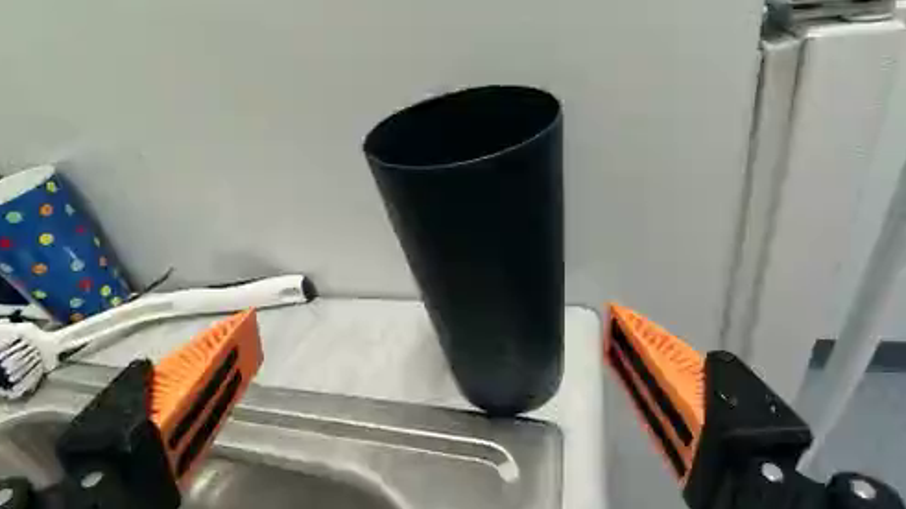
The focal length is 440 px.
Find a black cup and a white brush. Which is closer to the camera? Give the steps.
Black cup: pixel (467, 165), depth ~ 15.8 cm
White brush: pixel (11, 358), depth ~ 34.1 cm
Depths: 15.8 < 34.1
Closer to the camera: black cup
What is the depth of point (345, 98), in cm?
27.9
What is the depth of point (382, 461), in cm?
24.7
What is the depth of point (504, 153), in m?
0.159
